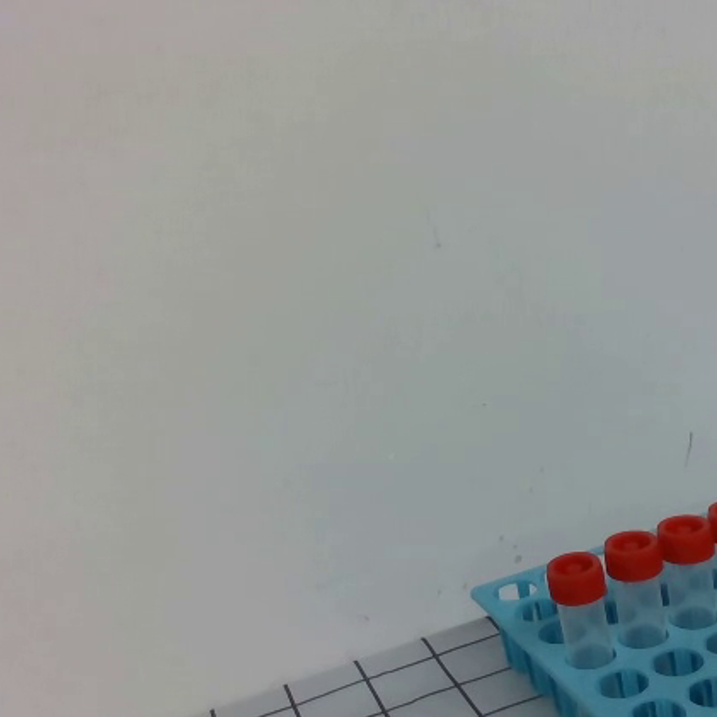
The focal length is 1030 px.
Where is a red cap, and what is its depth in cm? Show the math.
Position in the image: (576, 574)
Opposite edges: (549, 584), (603, 574)
Size in the image = √((603 − 549)² + (584 − 574)²) = 55 px
Actual size ≈ 2.6 cm
Depth = focal length × actual size ÷ size in the image = 1030 × 2.6 ÷ 55 = 48.7 cm
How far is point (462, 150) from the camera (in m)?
0.606
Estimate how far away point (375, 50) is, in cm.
57.4
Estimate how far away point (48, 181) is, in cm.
53.1
